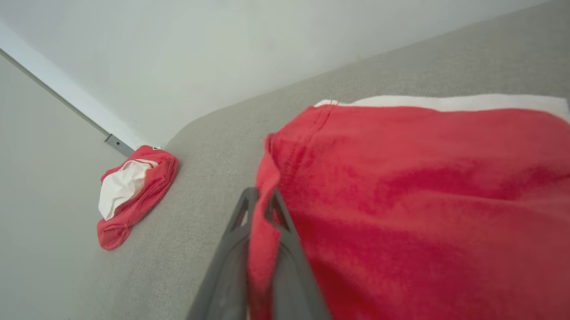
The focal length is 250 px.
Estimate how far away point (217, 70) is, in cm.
62.7
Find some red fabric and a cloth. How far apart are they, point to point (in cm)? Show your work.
Red fabric: at (113, 229), depth ≈ 40.2 cm
Cloth: at (135, 184), depth ≈ 40.0 cm
Gap across the image ≈ 8.5 cm
Depth gap = 40.2 - 40.0 = 0.2 cm
Straight-line distance = √(gap across the image² + depth gap²) = √(8.5² + 0.2²) = 8.5 cm
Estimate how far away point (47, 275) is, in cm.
89.5
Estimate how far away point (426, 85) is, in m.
0.217
